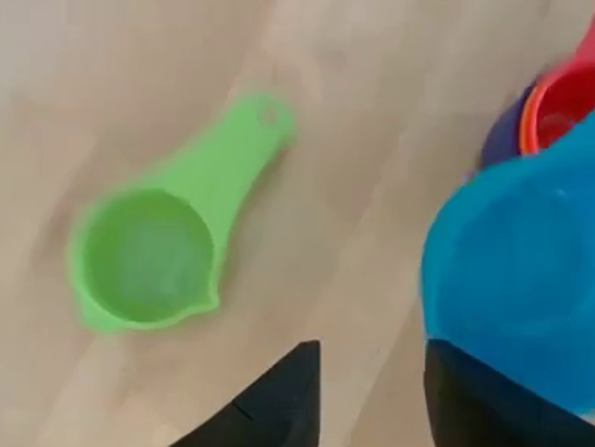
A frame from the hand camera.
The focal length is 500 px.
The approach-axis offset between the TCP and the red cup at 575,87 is 16.5 cm.
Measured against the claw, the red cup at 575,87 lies right.
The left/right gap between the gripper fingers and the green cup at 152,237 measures 9.6 cm left.
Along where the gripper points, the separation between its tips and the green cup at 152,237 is 13.6 cm.
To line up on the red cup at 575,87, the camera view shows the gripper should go up.
